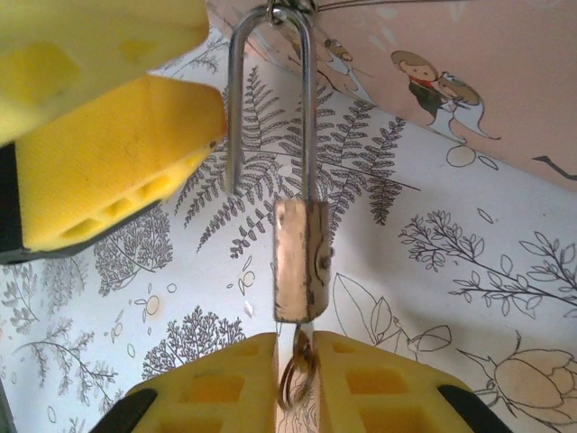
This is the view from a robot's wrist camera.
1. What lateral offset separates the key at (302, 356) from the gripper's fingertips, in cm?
0.2 right
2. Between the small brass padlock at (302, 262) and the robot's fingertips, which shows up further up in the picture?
the small brass padlock at (302, 262)
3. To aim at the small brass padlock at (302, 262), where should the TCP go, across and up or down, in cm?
0.1 right, then 3.0 up
